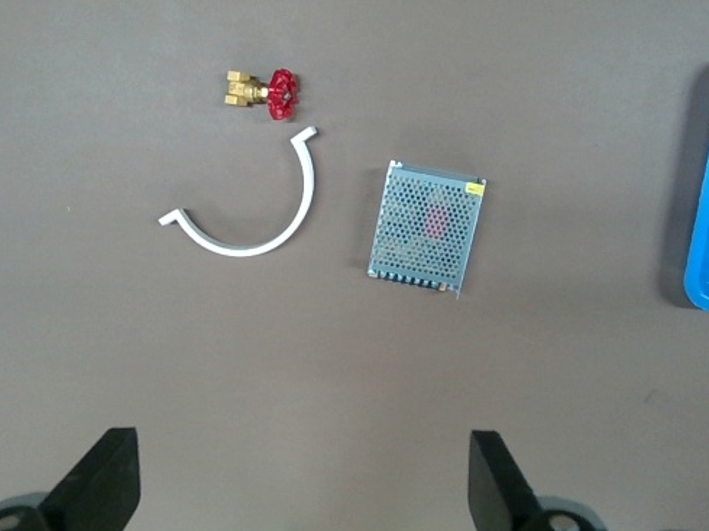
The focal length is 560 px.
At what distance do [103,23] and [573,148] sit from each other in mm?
522

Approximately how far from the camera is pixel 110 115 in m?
0.61

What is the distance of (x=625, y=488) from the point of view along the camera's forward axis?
0.68m

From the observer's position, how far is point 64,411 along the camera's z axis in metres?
0.69

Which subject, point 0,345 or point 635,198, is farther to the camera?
point 0,345

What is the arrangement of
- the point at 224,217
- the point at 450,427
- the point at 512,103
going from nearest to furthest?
1. the point at 512,103
2. the point at 224,217
3. the point at 450,427

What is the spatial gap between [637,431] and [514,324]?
0.649 ft

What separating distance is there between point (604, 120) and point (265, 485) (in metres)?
0.58

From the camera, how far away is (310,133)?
58.4 cm

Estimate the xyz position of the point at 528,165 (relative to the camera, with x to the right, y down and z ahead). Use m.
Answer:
(0.187, -0.108, 0.604)

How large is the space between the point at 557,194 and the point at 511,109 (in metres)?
0.10

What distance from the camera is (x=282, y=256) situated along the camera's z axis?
25.12 inches

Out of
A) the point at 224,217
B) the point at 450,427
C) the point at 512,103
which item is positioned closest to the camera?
the point at 512,103

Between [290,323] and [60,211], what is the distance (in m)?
0.30

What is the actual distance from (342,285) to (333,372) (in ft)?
0.35

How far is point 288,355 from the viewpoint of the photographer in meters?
0.66

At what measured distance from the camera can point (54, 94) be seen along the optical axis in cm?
60.6

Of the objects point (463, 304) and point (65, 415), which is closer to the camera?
point (463, 304)

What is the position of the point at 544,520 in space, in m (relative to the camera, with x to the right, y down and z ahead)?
(0.036, 0.049, 0.109)

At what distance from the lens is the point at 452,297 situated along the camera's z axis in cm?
64.0

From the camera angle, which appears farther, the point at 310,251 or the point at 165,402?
the point at 165,402

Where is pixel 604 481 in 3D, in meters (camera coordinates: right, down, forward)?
(0.298, 0.258, 0.682)

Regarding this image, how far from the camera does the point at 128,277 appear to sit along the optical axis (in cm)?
65.1
